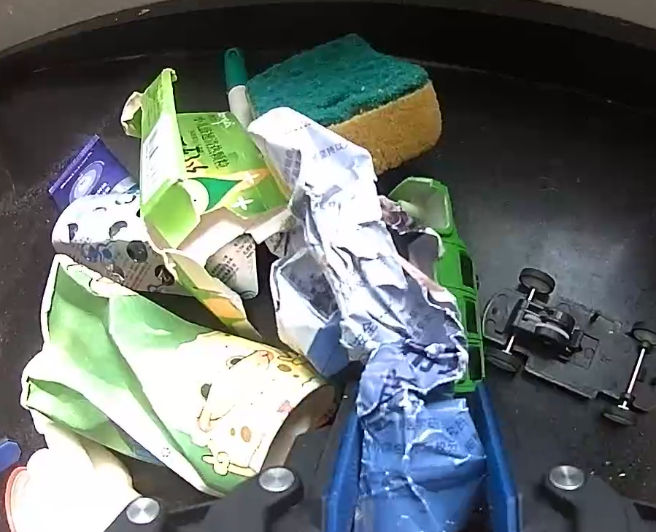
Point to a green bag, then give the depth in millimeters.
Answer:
[156, 369], 136 millimeters

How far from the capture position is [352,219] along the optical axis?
12.3 cm

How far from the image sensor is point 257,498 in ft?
0.241

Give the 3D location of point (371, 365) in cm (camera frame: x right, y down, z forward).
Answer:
(1.0, 2.5, 10.9)

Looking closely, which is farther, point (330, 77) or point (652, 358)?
point (330, 77)

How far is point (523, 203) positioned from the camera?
0.563ft

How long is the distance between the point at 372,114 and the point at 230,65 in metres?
0.153

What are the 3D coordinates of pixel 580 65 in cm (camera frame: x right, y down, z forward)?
(11.4, -9.8, 17.1)

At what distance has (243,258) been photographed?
6.63 inches

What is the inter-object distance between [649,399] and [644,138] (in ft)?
0.406

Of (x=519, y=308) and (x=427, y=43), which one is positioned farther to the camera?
(x=427, y=43)

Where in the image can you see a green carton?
(194,158)

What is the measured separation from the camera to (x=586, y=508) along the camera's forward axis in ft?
0.191

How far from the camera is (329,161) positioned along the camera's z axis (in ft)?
0.414

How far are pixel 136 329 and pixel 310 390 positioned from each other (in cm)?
6.9

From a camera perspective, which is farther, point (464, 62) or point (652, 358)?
point (464, 62)

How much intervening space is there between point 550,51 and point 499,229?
0.307 ft

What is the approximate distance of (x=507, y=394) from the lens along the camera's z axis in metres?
0.144

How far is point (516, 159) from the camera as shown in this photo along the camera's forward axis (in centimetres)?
18.1

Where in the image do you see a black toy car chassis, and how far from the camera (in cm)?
[573,339], 13.5 cm
